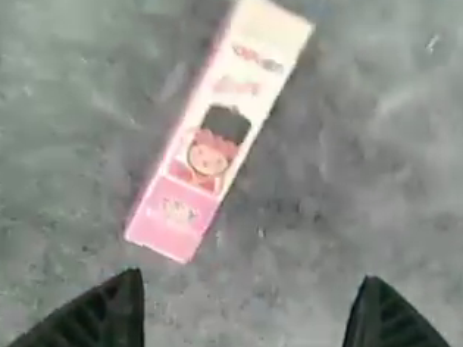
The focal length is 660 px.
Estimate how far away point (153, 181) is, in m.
0.143
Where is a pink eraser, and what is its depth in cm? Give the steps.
Pixel: (259, 43)
Edges: (155, 251), (277, 6)
Size in the image = sqrt((277 - 155)**2 + (251 - 6)**2) = 274 px
Real size ~ 5.9 cm
Distance = focal length * real size / size in the image = 660 * 5.9 / 274 = 14.2 cm
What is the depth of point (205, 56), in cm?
15.0
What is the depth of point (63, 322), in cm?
11.3
